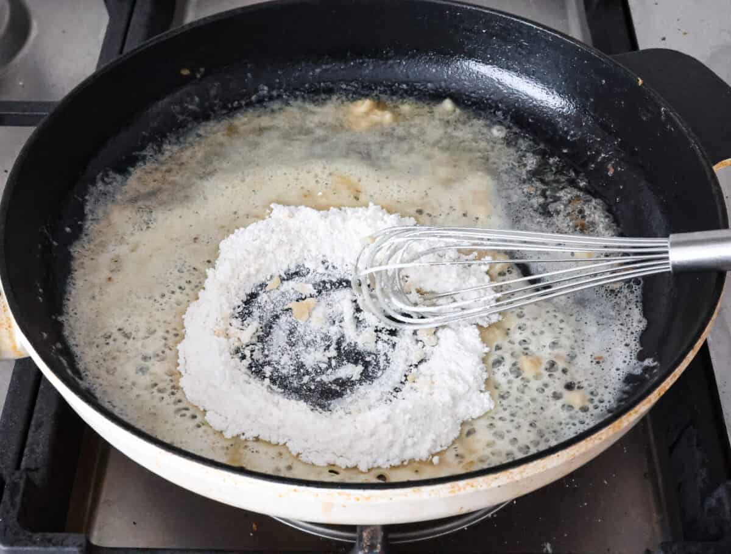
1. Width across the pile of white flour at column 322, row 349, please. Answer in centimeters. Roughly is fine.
~11 centimeters
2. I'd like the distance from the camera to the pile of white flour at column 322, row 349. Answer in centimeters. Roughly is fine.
~45 centimeters
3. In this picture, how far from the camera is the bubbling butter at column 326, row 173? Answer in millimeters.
~506 millimeters
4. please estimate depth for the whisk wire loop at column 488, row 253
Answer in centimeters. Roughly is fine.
~48 centimeters
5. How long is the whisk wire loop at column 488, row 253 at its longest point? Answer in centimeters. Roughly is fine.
~12 centimeters
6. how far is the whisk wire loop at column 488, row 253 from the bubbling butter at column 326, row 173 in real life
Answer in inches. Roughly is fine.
~3 inches
